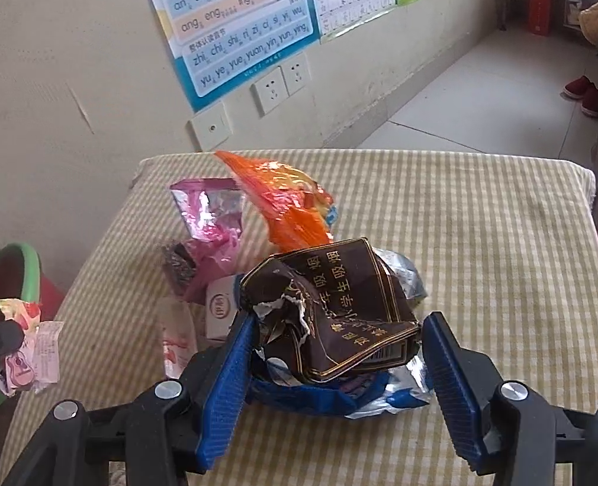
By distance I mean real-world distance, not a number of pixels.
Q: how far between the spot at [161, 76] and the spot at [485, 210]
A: 59.0 centimetres
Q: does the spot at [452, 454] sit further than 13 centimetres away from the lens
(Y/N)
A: Y
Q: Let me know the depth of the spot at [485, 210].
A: 29.9 centimetres
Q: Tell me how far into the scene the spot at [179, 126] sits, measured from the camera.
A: 67.3 centimetres
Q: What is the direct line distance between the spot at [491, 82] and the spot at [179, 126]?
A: 126.7 centimetres
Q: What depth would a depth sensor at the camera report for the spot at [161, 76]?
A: 59.3 centimetres
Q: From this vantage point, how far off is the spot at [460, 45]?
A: 139.8 centimetres
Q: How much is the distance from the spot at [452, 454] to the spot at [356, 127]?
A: 104.0 centimetres
